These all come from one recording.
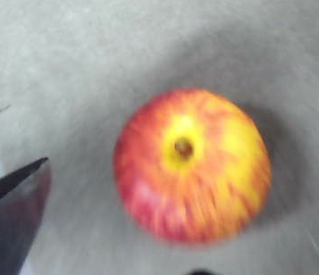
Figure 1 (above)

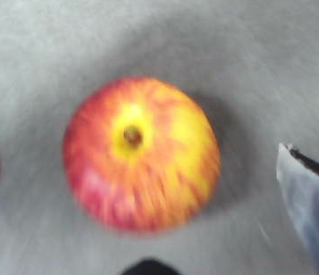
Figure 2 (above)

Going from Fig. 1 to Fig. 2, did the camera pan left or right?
Right.
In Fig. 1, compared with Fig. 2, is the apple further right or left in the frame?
Right.
